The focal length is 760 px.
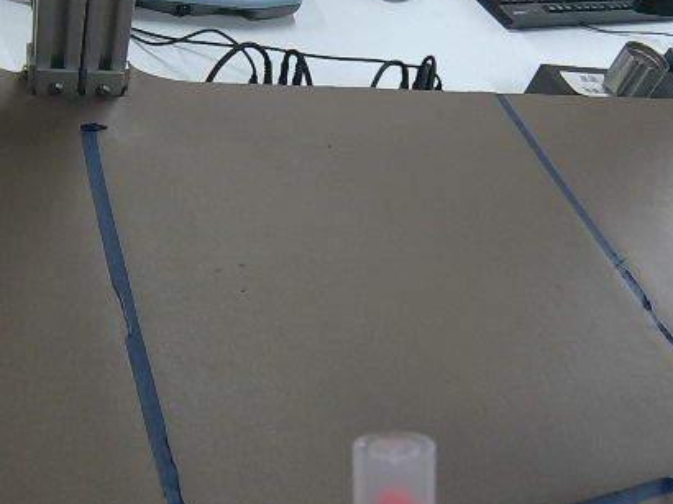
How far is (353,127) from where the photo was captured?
2.109 feet

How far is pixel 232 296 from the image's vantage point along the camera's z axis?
0.481 metres

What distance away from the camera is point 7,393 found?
1.289ft

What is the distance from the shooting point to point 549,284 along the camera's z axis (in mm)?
584

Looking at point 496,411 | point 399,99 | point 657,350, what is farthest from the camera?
point 399,99

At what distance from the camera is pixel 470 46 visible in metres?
1.024

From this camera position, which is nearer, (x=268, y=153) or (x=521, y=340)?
(x=521, y=340)

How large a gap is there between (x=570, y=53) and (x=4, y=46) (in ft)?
2.515

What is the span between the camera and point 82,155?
523 mm

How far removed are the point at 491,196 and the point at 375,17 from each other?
1.487 feet

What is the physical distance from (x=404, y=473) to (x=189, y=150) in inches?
17.51

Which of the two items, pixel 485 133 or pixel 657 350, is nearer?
pixel 657 350

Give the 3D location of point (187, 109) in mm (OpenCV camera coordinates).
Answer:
(-115, -110, 589)

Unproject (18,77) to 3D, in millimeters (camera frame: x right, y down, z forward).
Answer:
(-229, -125, 550)

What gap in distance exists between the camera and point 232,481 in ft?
1.307

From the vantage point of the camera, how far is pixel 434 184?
62.3 centimetres

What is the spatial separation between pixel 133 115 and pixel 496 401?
329 mm

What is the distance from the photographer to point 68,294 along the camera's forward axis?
444 mm

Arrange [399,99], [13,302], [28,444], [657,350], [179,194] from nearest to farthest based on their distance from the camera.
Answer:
[28,444], [13,302], [179,194], [657,350], [399,99]

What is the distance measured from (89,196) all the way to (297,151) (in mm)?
169

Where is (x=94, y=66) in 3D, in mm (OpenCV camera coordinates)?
(-171, -131, 540)

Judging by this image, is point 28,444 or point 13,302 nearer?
point 28,444
